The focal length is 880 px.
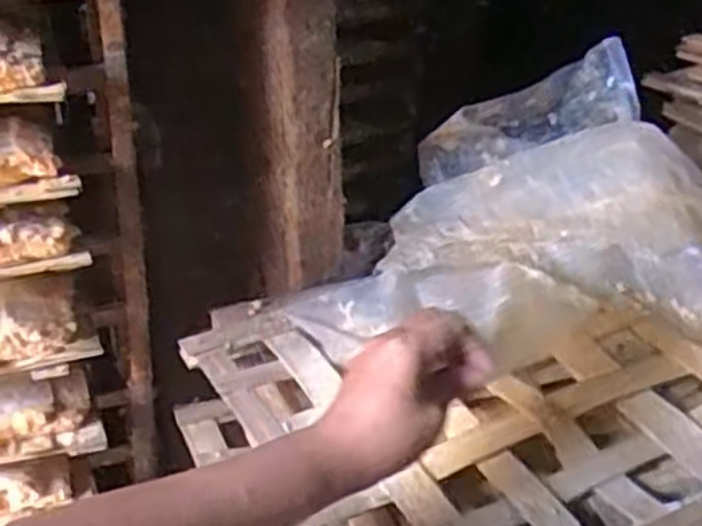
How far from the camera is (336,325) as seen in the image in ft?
2.352

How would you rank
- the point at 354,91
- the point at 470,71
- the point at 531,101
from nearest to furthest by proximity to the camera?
the point at 531,101
the point at 354,91
the point at 470,71

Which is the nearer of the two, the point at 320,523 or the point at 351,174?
the point at 320,523

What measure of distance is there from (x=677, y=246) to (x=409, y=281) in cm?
23.2

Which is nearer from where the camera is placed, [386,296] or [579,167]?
[386,296]

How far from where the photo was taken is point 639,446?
0.668 metres

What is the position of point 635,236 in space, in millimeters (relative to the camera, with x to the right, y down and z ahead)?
(242, -24, 791)

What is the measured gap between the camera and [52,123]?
2.200ft

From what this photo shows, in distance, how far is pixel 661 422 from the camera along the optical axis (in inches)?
27.21

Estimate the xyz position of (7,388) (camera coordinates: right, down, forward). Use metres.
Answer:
(-0.302, 0.111, 0.746)

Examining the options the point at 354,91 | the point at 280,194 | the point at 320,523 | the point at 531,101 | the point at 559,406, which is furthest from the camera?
the point at 354,91

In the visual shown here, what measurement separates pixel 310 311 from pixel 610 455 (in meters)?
0.249

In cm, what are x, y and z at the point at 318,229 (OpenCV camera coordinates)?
(-3.2, -3.2, 82.8)

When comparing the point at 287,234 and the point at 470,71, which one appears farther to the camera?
the point at 470,71

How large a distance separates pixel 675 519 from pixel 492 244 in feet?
0.890

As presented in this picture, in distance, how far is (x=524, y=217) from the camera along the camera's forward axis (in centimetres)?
81.6

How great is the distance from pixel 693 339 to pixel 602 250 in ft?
0.328

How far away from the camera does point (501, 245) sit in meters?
0.782

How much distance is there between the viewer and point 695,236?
789mm

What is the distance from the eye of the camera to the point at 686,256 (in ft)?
2.540

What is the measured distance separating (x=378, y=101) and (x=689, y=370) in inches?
37.14

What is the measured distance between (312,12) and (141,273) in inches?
10.39

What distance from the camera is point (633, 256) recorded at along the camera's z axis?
0.778 meters
